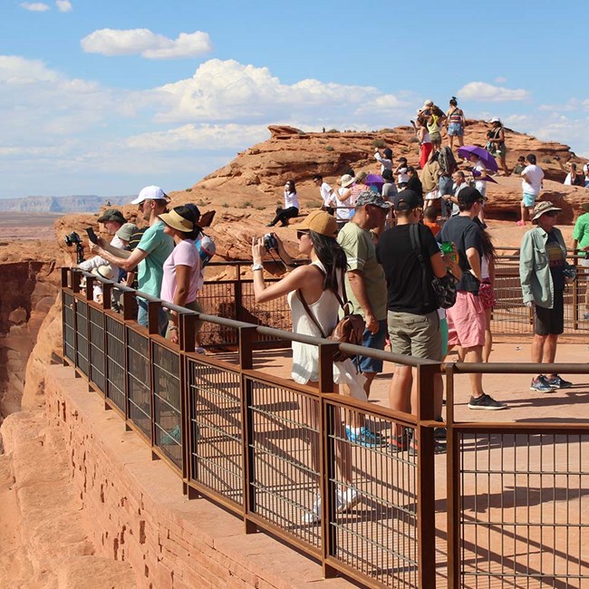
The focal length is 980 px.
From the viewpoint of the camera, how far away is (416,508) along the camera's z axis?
13.9 ft

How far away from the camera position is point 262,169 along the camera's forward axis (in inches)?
1786

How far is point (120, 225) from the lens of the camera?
10992 mm

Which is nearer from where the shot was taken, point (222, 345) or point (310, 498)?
point (310, 498)

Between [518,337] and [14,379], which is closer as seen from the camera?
[518,337]

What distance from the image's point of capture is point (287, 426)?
5227mm

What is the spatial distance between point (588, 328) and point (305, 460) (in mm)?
9837

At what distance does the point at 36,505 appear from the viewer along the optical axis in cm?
960

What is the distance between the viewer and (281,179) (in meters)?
44.7

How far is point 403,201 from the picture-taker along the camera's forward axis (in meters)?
7.46

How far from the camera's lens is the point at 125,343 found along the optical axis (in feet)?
27.7

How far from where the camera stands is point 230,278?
55.8ft

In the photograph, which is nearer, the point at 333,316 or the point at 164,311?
the point at 333,316

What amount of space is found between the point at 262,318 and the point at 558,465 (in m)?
8.45

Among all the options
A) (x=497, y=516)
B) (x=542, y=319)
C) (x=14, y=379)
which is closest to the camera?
(x=497, y=516)

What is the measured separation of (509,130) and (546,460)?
54546 mm

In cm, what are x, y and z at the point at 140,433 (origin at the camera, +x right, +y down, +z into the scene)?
(-128, 115, 812)

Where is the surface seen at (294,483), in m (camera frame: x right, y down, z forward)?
(0.00, 1.03, 5.34)

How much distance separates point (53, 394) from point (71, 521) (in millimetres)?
3167

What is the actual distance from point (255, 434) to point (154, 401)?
2001 mm

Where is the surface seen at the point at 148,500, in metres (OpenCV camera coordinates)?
(-1.01, 1.42, 6.75)

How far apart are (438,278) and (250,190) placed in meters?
36.3

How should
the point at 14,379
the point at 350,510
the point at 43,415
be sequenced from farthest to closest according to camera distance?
the point at 14,379, the point at 43,415, the point at 350,510
